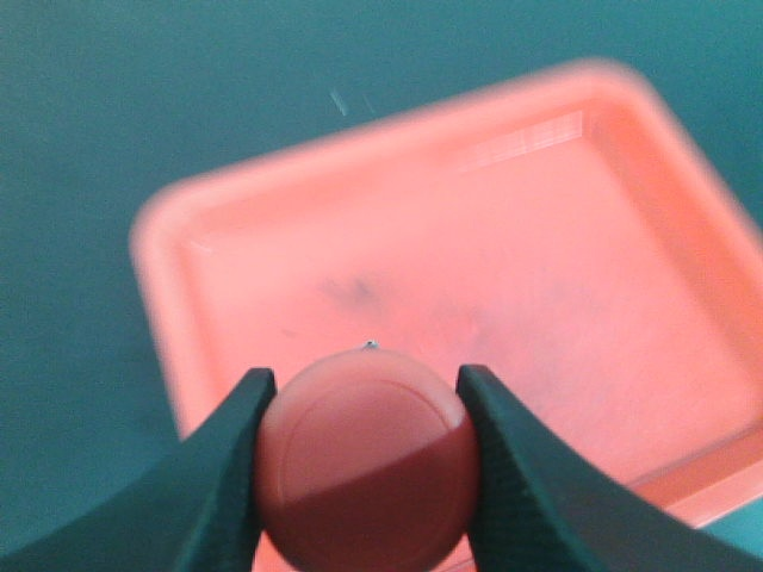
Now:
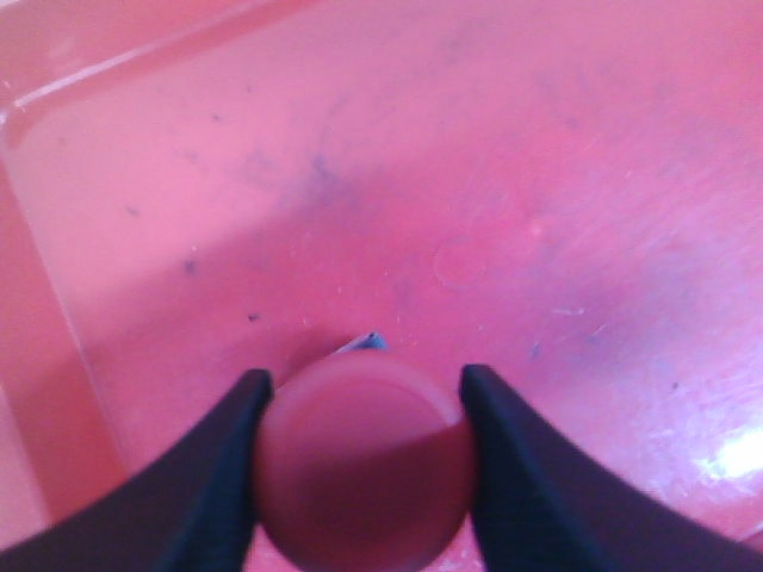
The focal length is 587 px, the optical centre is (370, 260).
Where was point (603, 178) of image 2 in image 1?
[512, 302]
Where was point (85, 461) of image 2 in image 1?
hidden
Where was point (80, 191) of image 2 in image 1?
[223, 295]
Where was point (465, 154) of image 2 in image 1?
[436, 285]
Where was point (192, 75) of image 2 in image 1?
[288, 236]
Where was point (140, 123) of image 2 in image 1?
[258, 260]
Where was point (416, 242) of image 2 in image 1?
[408, 332]
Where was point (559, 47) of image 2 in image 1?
[489, 230]
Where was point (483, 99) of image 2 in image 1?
[447, 256]
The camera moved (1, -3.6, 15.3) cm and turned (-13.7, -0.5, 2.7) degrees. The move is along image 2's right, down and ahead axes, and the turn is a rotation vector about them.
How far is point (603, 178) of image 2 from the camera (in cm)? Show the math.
In image 1: (512, 302)
Lens distortion: small
With the camera's turn undone = (512, 302) rotated by (13.7, 0.5, -2.7) degrees = (518, 154)
Shift in x = 518 - 603 = -85 px
Pixels from centre = 518 - 370 = 148 px
Depth = (focal length × move right - pixels from centre × move ahead) / shift = (587 × 1 - 148 × 15.3) / (-85) = (587 - 2264.4) / (-85) = -1677.4 / (-85) = 19.7 cm
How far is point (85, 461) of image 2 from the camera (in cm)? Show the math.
In image 1: hidden, so can't triangulate
Depth ≈ 16.7 cm
